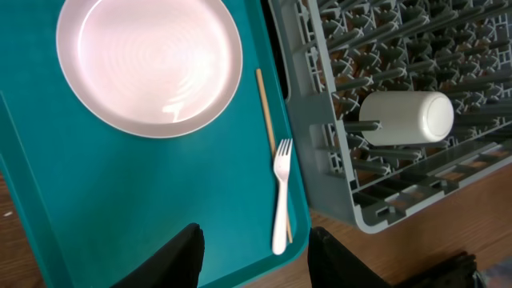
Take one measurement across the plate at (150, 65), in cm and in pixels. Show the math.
Real span ≈ 18.4 cm
Opposite edges: (62, 69), (242, 69)
Span in pixels = 242 - 62 = 180 px
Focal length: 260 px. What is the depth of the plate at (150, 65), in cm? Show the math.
Distance = focal length · real span / span in pixels = 260 · 18.4 / 180 = 26.6 cm
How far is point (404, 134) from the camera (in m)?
0.306
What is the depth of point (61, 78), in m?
0.267
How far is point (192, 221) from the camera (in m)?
0.319
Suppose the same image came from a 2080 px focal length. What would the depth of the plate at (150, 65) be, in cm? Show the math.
Distance = focal length · real span / span in pixels = 2080 · 18.4 / 180 = 212.6 cm
